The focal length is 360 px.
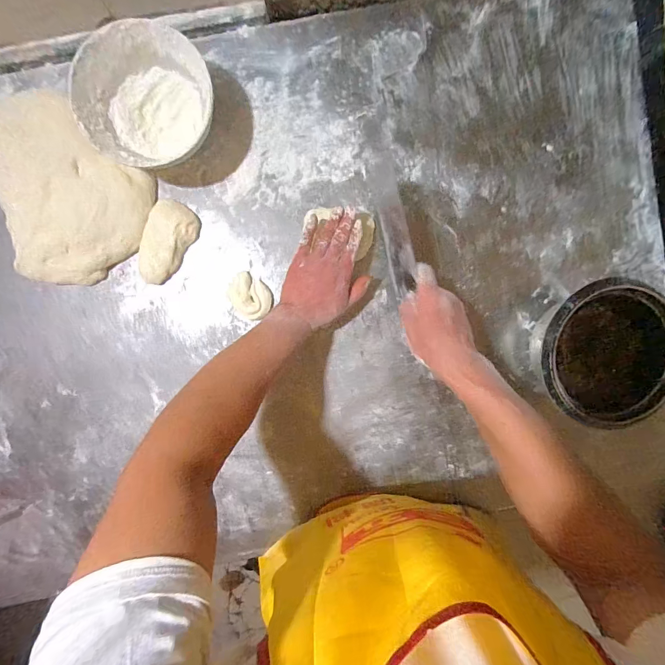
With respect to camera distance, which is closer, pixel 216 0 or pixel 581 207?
pixel 216 0

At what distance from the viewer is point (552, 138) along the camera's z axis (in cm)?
53.1

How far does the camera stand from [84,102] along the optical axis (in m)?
0.442

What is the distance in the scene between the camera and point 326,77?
51.0 centimetres

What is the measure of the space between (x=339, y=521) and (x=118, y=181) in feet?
1.765

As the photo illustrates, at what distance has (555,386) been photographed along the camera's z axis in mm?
464

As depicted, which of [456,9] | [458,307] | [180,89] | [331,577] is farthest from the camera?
[456,9]

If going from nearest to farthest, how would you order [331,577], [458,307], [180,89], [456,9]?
[331,577] < [458,307] < [180,89] < [456,9]

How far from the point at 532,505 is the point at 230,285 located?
1.485 feet

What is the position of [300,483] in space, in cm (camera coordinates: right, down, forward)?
(-5.0, 23.4, 55.3)

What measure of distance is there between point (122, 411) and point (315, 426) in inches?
11.51

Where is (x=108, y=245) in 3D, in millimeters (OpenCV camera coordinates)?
(-317, -122, 501)

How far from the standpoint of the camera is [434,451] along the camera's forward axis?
559 millimetres

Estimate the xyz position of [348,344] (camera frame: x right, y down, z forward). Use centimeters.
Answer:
(2.4, 1.8, 53.7)

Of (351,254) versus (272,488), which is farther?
(272,488)

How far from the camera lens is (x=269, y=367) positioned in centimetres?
40.2

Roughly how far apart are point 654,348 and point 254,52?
69.6 cm

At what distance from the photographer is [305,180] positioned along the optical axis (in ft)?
1.704

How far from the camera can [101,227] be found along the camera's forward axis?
1.603ft

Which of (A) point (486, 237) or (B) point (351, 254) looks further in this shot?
(A) point (486, 237)

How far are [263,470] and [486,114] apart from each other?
62.9 cm

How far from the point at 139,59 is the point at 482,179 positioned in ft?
1.606

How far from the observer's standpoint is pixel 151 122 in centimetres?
48.6
